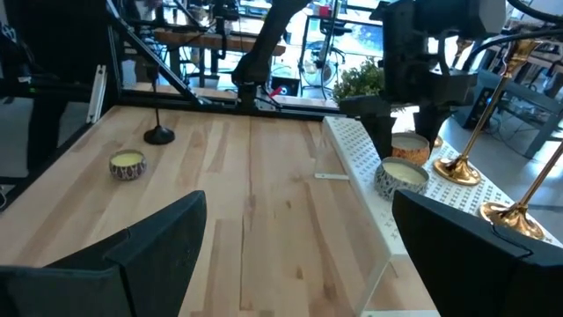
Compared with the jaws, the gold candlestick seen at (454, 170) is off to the right.
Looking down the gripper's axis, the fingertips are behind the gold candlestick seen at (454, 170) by 28.8 centimeters.
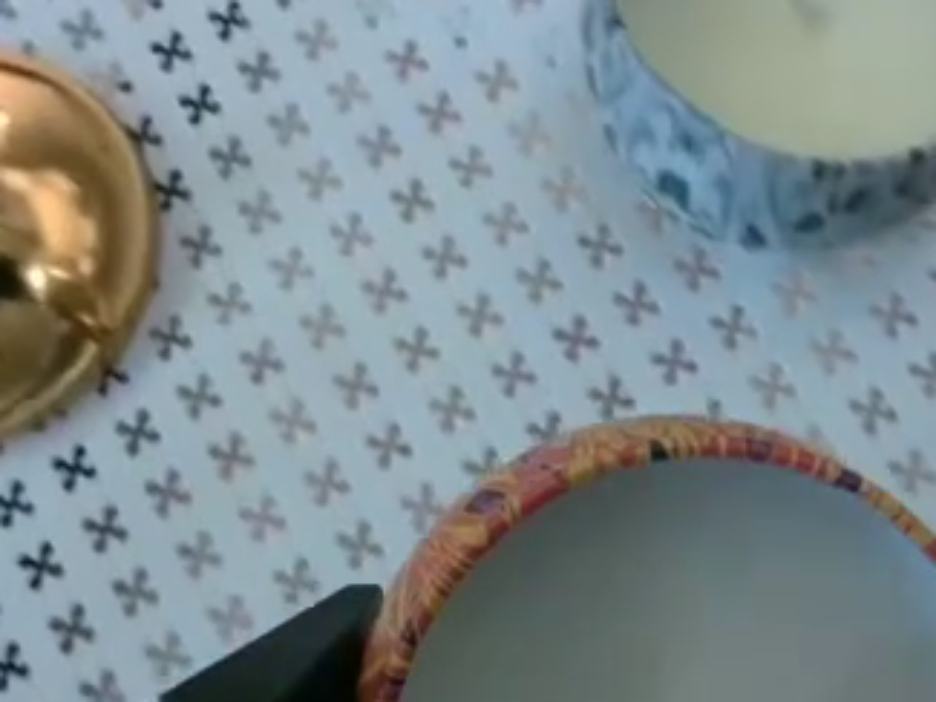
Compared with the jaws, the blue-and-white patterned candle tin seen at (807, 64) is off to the right.
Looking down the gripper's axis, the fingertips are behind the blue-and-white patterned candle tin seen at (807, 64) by 5.4 centimeters.
